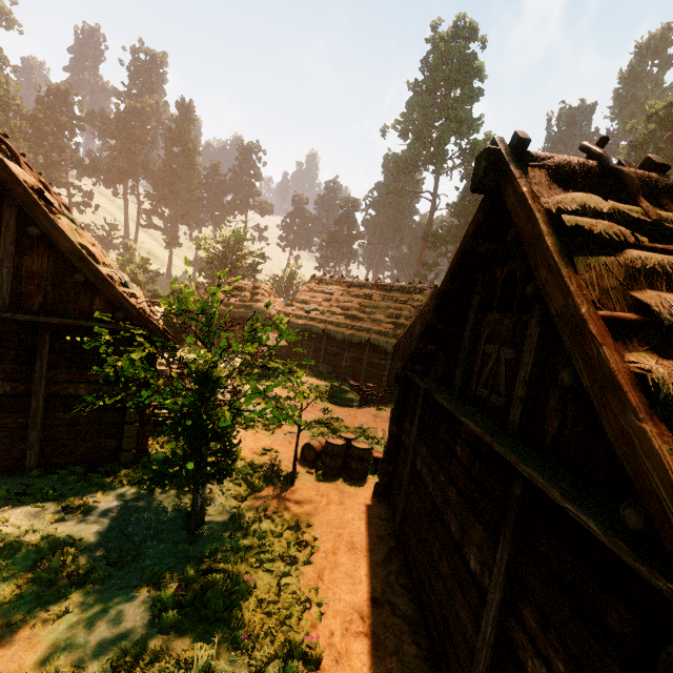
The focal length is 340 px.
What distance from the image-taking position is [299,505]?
8508 mm

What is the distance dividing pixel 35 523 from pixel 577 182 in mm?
10867

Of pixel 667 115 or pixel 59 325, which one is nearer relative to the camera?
pixel 59 325

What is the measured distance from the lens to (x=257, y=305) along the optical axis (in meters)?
29.0

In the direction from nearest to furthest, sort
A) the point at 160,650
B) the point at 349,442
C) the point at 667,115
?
the point at 160,650 → the point at 349,442 → the point at 667,115

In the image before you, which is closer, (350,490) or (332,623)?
(332,623)

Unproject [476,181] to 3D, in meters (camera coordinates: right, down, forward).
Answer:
(2.15, -2.38, 5.16)

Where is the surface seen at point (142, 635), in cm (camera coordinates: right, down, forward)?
(-276, 425, 479)

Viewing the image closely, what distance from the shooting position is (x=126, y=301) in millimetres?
8344

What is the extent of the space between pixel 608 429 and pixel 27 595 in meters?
7.91

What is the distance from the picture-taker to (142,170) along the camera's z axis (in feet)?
194

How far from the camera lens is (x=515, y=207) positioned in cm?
445

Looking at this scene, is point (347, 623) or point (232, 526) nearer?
point (347, 623)

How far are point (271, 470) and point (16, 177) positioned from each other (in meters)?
9.08

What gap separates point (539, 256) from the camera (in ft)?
12.3

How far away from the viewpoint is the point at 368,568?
6.78 metres

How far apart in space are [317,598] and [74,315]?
27.4 feet

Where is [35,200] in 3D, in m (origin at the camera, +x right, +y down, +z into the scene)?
(-6.47, -2.93, 7.23)

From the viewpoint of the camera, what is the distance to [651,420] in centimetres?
229

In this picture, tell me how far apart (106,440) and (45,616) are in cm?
450

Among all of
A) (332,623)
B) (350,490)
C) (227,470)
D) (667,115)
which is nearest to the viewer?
(332,623)

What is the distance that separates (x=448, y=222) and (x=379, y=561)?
74973mm

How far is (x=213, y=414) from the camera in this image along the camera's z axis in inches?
270
